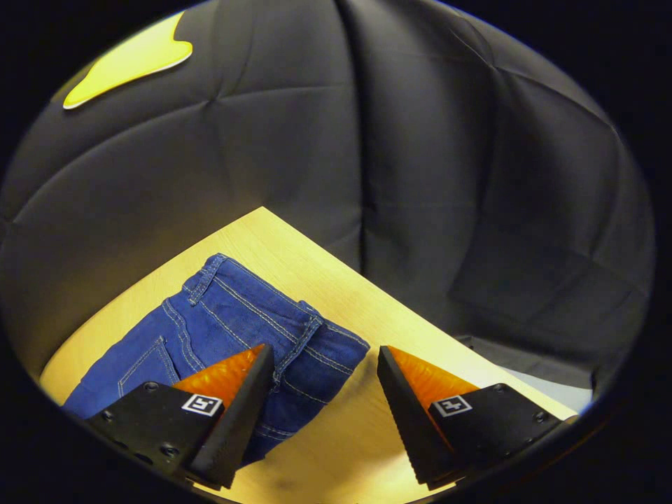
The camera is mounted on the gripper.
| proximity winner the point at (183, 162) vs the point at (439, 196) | The point at (183, 162) |
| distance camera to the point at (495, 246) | 17.3 inches |
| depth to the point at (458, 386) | 3.0 inches |
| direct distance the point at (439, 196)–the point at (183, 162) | 19.6 inches |
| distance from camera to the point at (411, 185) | 18.5 inches |
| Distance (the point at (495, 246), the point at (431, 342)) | 15.6 inches |
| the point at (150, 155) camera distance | 7.4 inches |
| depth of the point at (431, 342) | 7.6 inches |
